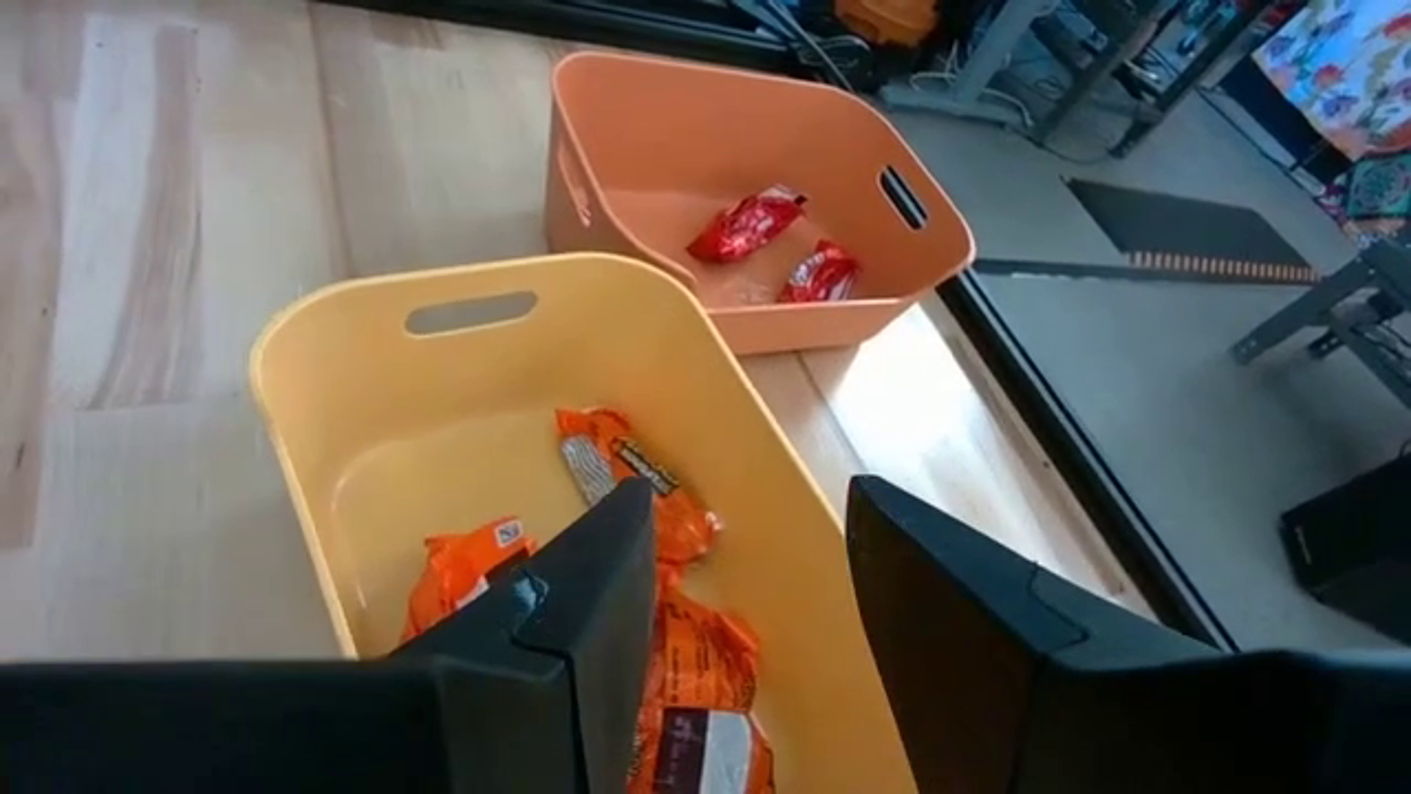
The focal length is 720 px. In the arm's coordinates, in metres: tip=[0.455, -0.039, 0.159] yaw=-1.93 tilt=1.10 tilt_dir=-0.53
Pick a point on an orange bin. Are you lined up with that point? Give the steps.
Orange bin: at (677, 135)
Going straight down, the gripper lands at: (566, 774)
Error right in the picture ≈ 0.014 m
Error up in the picture ≈ 0.310 m
Picture right, in the arm's axes = (cos(yaw), sin(yaw)) = (cos(-1.93), sin(-1.93)) = (-0.352, -0.936)
Picture up, in the arm's axes = (-sin(yaw), cos(yaw)) = (0.936, -0.352)
Move = error right × picture right + error up × picture up = 0.014 × (-0.352, -0.936) + 0.310 × (0.936, -0.352) = (0.285, -0.122) m
Target = tip + move = (0.455, -0.039) + (0.285, -0.122) = (0.740, -0.161) m
Length of the move = √(0.285² + (-0.122)²) = 0.310 m
Lined up (within 0.02 m)? 0.310 ≥ 0.02, so no
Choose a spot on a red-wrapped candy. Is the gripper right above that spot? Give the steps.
Red-wrapped candy: at (741, 230)
Going straight down, the gripper lands at: (566, 774)
Error right in the picture ≈ 0.059 m
Error up in the picture ≈ 0.271 m
Picture right, in the arm's axes = (cos(yaw), sin(yaw)) = (cos(-1.93), sin(-1.93)) = (-0.352, -0.936)
Picture up, in the arm's axes = (-sin(yaw), cos(yaw)) = (0.936, -0.352)
Move = error right × picture right + error up × picture up = 0.059 × (-0.352, -0.936) + 0.271 × (0.936, -0.352) = (0.233, -0.151) m
Target = tip + move = (0.455, -0.039) + (0.233, -0.151) = (0.688, -0.190) m
Length of the move = √(0.233² + (-0.151)²) = 0.278 m
Lined up (within 0.02 m)? 0.278 ≥ 0.02, so no
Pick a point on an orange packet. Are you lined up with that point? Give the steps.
Orange packet: at (468, 559)
Going straight down, the gripper lands at: (566, 774)
Error right in the picture ≈ -0.043 m
Error up in the picture ≈ 0.047 m
Picture right, in the arm's axes = (cos(yaw), sin(yaw)) = (cos(-1.93), sin(-1.93)) = (-0.352, -0.936)
Picture up, in the arm's axes = (-sin(yaw), cos(yaw)) = (0.936, -0.352)
Move = error right × picture right + error up × picture up = -0.043 × (-0.352, -0.936) + 0.047 × (0.936, -0.352) = (0.059, 0.024) m
Target = tip + move = (0.455, -0.039) + (0.059, 0.024) = (0.514, -0.015) m
Length of the move = √(0.059² + 0.024²) = 0.064 m
Lined up (within 0.02 m)? 0.064 ≥ 0.02, so no
